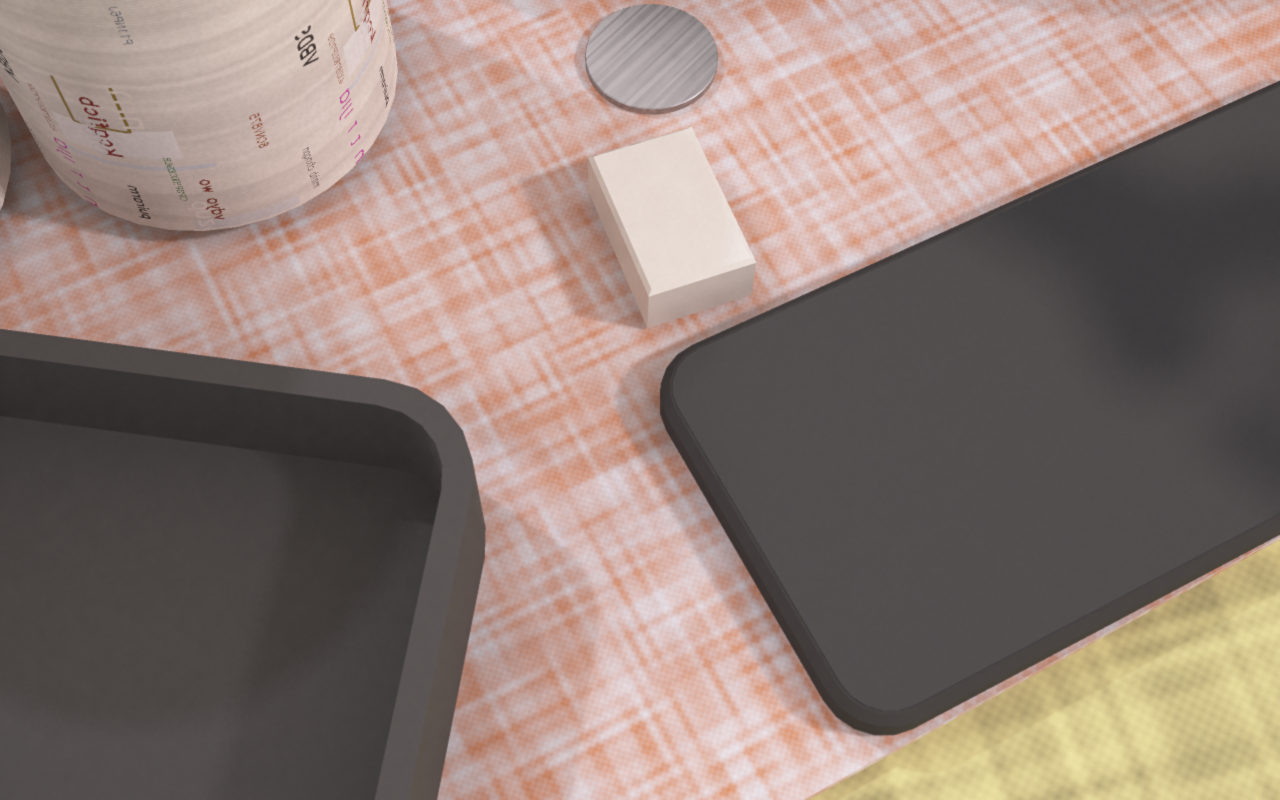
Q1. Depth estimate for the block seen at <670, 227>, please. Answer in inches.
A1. roughly 10.5 in

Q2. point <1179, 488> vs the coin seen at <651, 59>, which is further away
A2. the coin seen at <651, 59>

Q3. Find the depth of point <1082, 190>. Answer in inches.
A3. roughly 10.9 in

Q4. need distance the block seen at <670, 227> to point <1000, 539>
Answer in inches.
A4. roughly 3.0 in

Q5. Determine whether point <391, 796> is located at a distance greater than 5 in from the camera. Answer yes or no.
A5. yes

